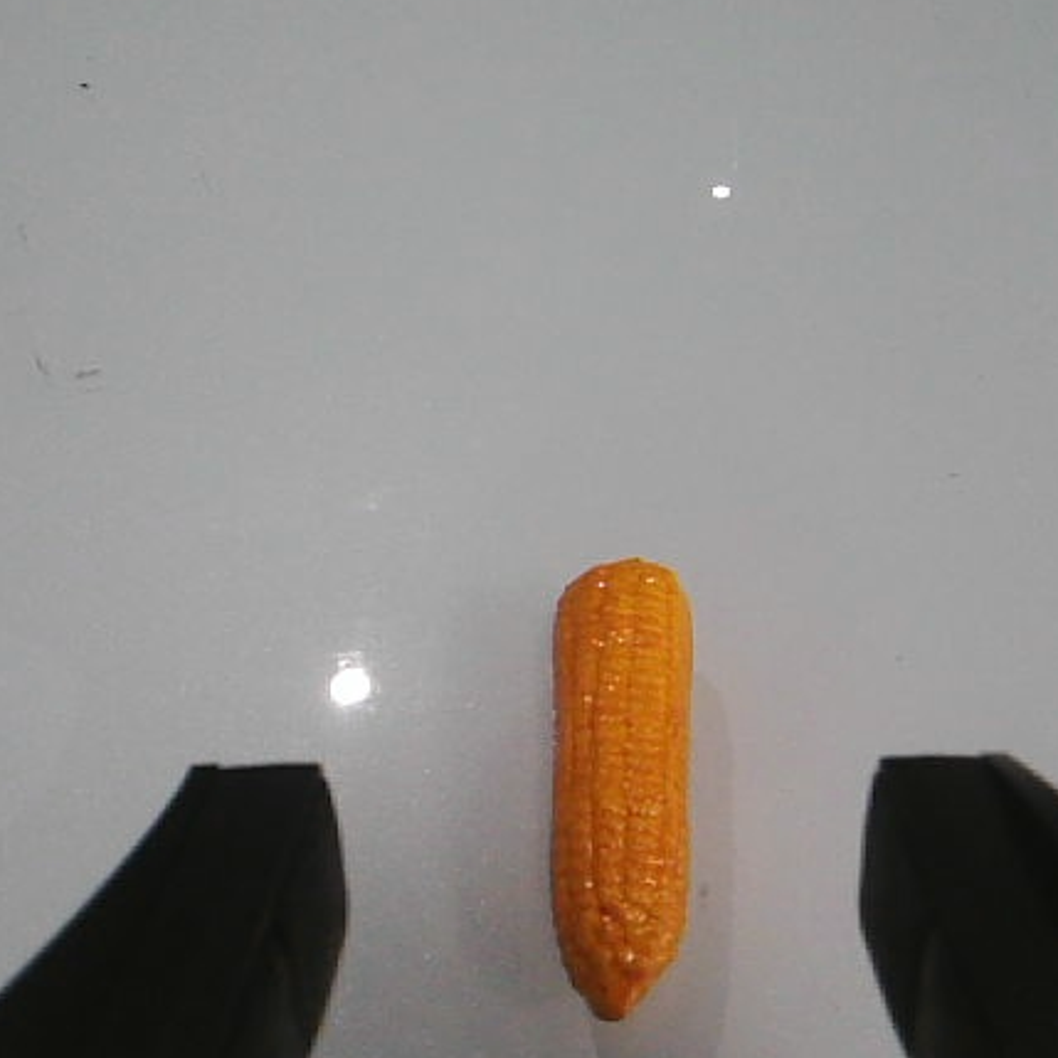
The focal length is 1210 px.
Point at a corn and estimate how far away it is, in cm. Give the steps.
Location: (620, 637)
Opposite edges: (619, 1017), (625, 561)
Size in the image = sqrt((625 - 619)^2 + (1017 - 561)^2) = 456 px
True size: about 13.2 cm
Distance = focal length * true size / size in the image = 1210 * 13.2 / 456 = 35.0 cm
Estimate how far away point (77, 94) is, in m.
0.635
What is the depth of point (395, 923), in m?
0.359
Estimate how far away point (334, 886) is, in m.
0.111
